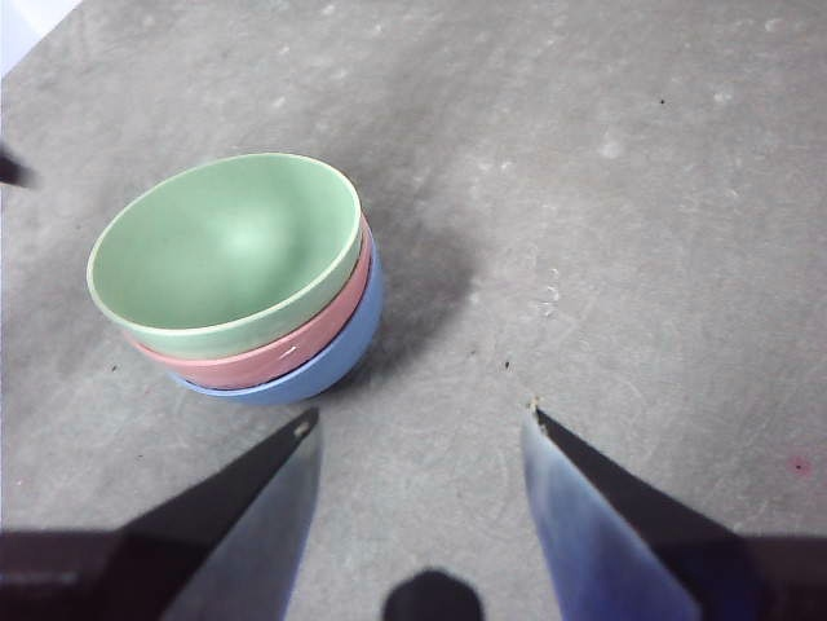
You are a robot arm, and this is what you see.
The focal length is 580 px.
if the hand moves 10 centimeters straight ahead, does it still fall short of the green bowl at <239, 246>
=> Yep
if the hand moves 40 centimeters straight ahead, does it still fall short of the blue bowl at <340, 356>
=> Nope
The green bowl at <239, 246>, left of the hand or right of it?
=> Left
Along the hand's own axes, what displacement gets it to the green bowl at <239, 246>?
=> 12.5 centimeters left, 3.2 centimeters down, 27.3 centimeters forward
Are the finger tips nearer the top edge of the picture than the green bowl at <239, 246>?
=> Nope
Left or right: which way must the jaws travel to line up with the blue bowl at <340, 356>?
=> Left
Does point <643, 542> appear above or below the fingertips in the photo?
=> Below
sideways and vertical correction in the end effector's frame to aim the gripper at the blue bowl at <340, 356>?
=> 4.6 centimeters left, 7.1 centimeters down
